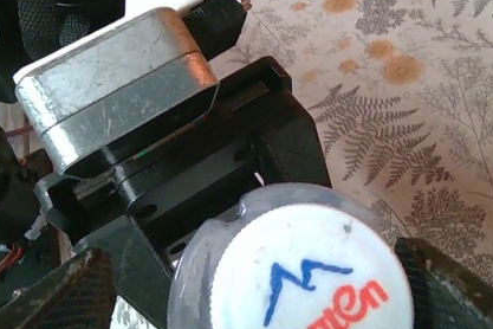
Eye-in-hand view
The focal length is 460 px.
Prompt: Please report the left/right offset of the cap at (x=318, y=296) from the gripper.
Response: Right: 9 mm

